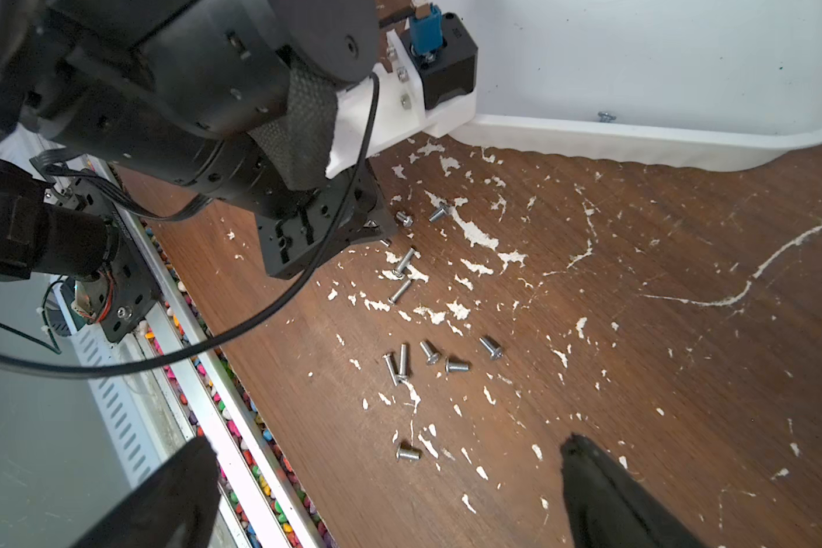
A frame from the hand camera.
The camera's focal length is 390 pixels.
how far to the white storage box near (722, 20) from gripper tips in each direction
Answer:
right: 21.7 cm / up: 9.2 cm / forward: 22.5 cm
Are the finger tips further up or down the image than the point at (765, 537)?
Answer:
up
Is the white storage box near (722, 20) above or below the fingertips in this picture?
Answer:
above
